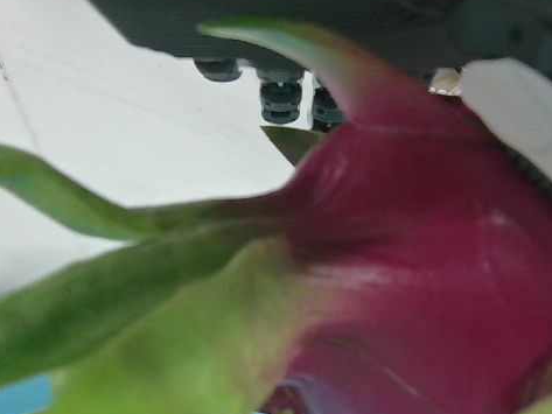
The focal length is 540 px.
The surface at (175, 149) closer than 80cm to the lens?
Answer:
yes
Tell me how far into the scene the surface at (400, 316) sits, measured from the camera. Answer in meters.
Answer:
0.096m
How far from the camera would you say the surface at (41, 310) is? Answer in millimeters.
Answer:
100mm
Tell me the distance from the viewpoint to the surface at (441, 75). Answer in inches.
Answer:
4.2in
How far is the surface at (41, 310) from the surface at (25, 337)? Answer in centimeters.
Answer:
0.5cm
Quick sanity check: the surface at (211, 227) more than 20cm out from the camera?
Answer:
no
